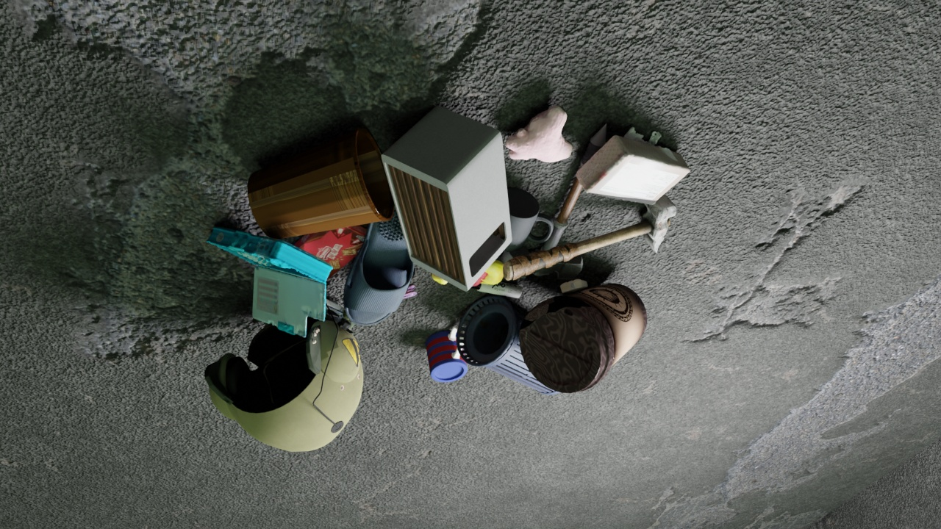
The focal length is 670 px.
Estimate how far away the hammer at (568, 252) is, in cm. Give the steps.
Edge pixels: (505, 280), (676, 210)
Physical size across the view ≈ 31.2 cm
Size in the image = sqrt((676 - 505)^2 + (280 - 210)^2) = 185 px
Depth = focal length * physical size / size in the image = 670 * 31.2 / 185 = 113.0 cm
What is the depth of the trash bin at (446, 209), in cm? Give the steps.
Edge pixels: (432, 110), (477, 281)
Physical size across the view ≈ 25.5 cm
Size in the image = sqrt((477 - 432)^2 + (281 - 110)^2) = 177 px
Depth = focal length * physical size / size in the image = 670 * 25.5 / 177 = 96.5 cm
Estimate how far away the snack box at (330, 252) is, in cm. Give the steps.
Edge pixels: (294, 244), (366, 230)
Physical size across the view ≈ 12.1 cm
Size in the image = sqrt((366 - 294)^2 + (244 - 230)^2) = 73 px
Depth = focal length * physical size / size in the image = 670 * 12.1 / 73 = 111.1 cm
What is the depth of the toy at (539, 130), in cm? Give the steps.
Edge pixels: (504, 145), (572, 145)
Physical size across the view ≈ 9.8 cm
Size in the image = 572 - 504 = 68 px
Depth = focal length * physical size / size in the image = 670 * 9.8 / 68 = 96.6 cm
